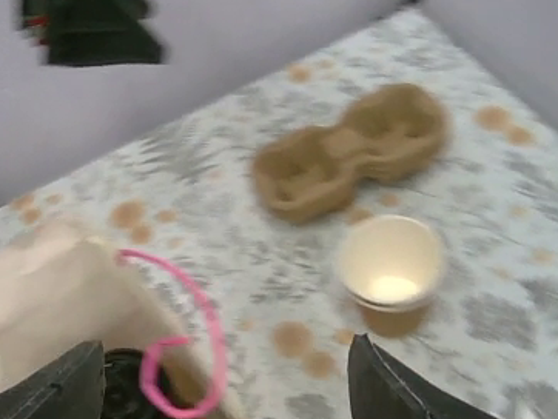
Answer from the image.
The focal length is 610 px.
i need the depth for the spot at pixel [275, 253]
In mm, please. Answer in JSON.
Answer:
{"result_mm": 677}
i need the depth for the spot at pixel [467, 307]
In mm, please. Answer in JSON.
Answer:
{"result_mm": 596}
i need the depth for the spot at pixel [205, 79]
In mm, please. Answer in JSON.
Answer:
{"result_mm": 877}
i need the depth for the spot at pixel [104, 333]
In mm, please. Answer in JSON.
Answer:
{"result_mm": 491}
